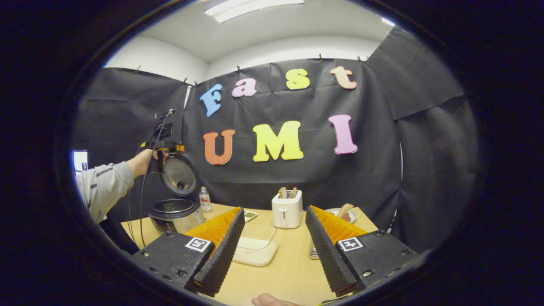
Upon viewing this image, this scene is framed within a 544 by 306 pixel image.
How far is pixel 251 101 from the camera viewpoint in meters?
1.023

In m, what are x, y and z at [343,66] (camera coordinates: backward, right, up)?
(-0.826, 0.630, 0.876)

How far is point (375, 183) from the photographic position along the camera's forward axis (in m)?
0.715

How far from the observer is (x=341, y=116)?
817mm

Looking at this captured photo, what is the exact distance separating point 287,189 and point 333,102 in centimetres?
77.1

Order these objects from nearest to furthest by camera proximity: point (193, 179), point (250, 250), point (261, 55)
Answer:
point (250, 250) → point (193, 179) → point (261, 55)

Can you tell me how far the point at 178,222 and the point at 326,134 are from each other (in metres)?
0.956

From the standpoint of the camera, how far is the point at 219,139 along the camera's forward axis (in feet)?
3.451

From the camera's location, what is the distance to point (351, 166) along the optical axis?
78.1cm

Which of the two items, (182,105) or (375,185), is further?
(182,105)

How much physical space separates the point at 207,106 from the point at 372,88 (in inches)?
57.36

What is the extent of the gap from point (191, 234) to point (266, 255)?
1.199 ft

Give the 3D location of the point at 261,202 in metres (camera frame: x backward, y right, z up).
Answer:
(-0.918, -0.072, -0.381)

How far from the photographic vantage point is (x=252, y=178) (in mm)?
952

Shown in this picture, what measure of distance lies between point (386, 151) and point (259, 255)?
99.3 cm

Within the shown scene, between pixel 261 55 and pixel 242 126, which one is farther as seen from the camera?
pixel 261 55

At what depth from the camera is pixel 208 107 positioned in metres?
1.108

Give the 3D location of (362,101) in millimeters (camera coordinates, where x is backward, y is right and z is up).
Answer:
(-768, 666, 446)

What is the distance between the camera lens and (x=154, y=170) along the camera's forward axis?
356mm

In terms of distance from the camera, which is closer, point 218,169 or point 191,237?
point 191,237

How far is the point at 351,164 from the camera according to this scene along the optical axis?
781 mm

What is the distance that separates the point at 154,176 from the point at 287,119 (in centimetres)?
121.0

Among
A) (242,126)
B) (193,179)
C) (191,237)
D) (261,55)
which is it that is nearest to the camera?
(191,237)
